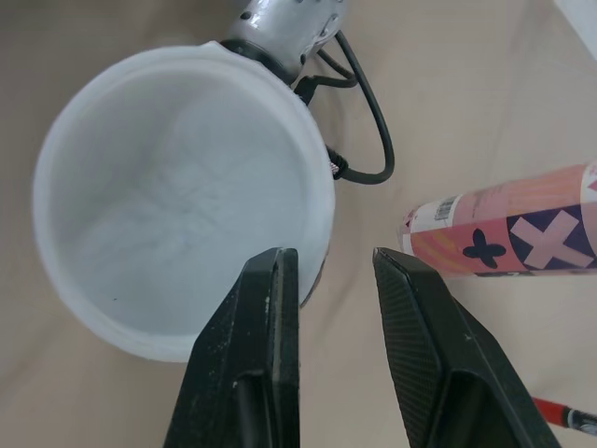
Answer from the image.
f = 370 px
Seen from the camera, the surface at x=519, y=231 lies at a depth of 9.0 inches.
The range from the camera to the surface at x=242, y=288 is 2.8 inches.
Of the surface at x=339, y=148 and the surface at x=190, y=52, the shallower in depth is the surface at x=190, y=52.
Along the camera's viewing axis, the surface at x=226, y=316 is 2.6 inches out.
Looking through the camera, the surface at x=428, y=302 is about 2.7 inches away.
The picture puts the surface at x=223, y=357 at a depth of 2.4 inches.
